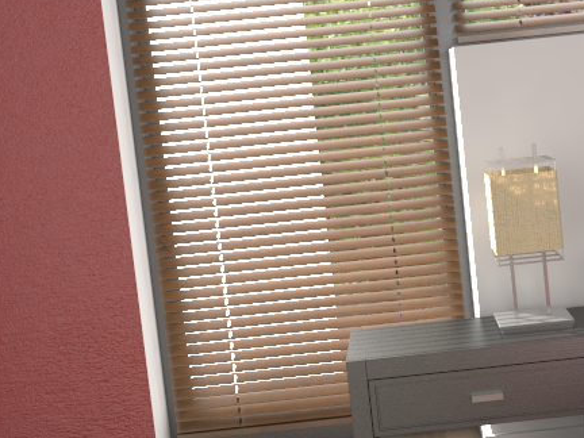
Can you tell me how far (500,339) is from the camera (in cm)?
309

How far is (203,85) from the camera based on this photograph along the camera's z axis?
3.75 m

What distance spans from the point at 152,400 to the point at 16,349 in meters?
0.43

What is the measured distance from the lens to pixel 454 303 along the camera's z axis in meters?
3.73

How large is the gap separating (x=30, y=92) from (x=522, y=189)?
147 centimetres

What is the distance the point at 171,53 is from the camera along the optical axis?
379 centimetres

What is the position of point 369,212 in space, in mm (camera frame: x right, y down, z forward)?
(243, -19, 3722)

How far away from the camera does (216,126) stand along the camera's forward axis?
3730mm

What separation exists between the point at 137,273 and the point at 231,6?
2.82 ft

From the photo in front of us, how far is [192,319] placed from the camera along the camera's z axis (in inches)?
150

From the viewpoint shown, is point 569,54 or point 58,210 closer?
point 569,54

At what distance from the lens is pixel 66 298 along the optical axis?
12.0 feet

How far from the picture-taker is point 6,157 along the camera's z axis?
3.62 m

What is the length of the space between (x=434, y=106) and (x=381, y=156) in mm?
229

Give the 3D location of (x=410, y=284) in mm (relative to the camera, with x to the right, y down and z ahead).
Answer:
(371, 206, 3744)

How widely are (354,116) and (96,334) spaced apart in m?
1.02

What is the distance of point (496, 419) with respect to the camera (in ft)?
9.98

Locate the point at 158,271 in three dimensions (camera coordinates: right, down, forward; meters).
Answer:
(-0.41, 0.16, 3.84)

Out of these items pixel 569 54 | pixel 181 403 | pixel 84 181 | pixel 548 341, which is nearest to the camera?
pixel 548 341

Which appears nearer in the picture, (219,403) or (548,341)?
(548,341)

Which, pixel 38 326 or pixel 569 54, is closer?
pixel 569 54

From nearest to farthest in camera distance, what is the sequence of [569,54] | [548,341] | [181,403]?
[548,341], [569,54], [181,403]

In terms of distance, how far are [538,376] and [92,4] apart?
167 centimetres
